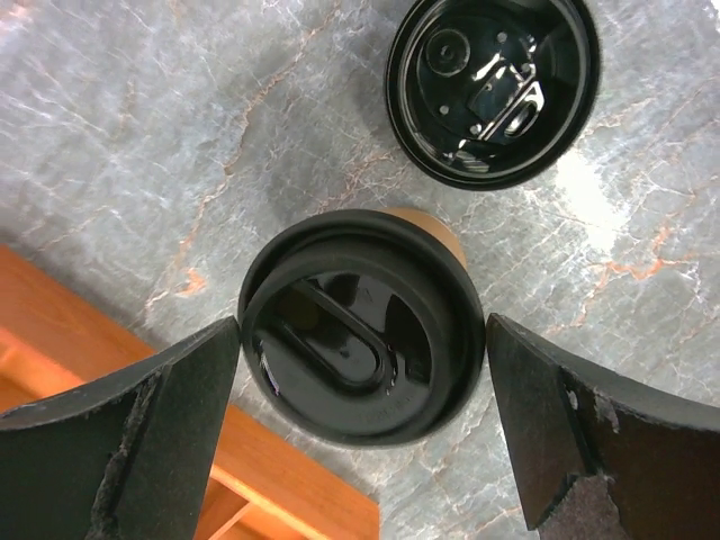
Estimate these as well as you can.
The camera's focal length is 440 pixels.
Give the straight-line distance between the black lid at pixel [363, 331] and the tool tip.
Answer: 11 millimetres
